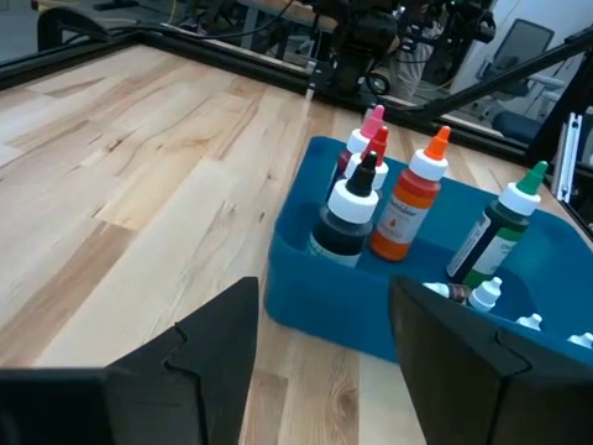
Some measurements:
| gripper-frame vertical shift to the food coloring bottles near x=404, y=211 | down: 4.6 cm |
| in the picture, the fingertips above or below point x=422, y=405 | above |
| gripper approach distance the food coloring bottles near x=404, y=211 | 21.7 cm |
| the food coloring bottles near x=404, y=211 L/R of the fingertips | right |
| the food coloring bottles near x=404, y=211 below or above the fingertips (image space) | above |
